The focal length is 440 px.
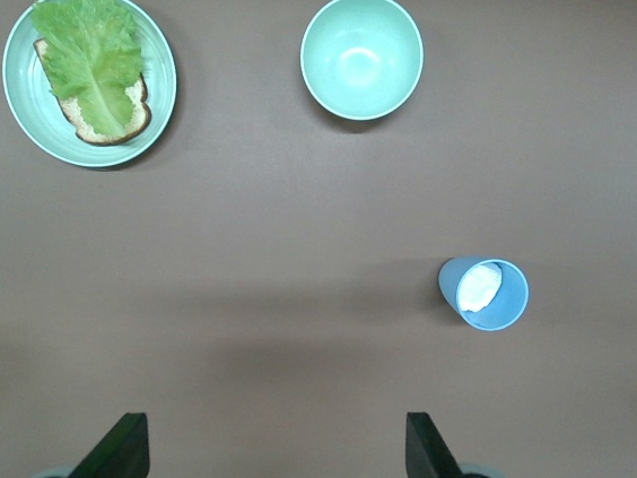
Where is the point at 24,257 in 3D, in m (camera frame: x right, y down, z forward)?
(-0.373, 0.023, 0.540)

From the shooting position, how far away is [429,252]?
564 millimetres

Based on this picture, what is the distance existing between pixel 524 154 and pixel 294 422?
457mm

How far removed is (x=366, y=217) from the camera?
55.5 cm

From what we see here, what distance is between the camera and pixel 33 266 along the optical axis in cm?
54.2

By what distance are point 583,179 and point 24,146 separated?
69.7 centimetres

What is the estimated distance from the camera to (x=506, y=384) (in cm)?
58.8

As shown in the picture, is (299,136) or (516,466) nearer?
(299,136)

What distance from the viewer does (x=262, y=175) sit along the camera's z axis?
543 millimetres

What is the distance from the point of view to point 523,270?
572 mm

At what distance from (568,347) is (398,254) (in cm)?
26.6

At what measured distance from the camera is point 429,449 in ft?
0.40

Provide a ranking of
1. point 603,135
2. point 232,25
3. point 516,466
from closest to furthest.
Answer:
1. point 232,25
2. point 603,135
3. point 516,466

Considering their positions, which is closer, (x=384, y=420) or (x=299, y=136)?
(x=299, y=136)

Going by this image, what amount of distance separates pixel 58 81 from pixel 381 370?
527 millimetres

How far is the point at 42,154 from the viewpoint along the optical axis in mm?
528

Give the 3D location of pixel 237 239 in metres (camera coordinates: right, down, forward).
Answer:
(-0.102, 0.000, 0.550)

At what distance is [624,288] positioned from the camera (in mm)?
581

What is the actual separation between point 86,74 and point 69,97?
0.04 metres

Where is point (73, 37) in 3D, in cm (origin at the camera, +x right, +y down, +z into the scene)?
(-27.4, -22.5, 48.7)

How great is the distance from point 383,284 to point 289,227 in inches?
5.53

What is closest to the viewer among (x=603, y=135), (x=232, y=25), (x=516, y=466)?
(x=232, y=25)
